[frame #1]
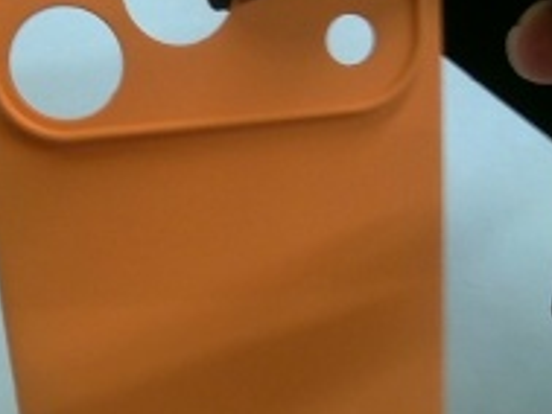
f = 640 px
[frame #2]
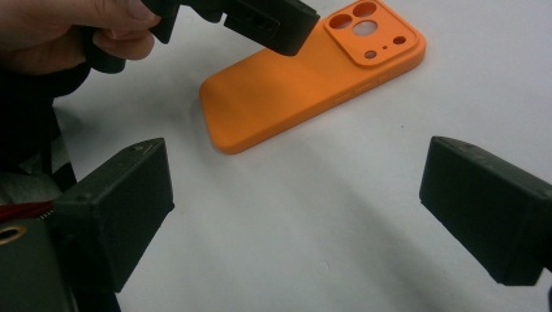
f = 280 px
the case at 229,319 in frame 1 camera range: 8.4 cm
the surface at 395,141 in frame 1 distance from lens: 8.6 cm
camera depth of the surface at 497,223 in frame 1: 35.7 cm
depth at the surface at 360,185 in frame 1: 8.6 cm
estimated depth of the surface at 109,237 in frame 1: 7.8 cm
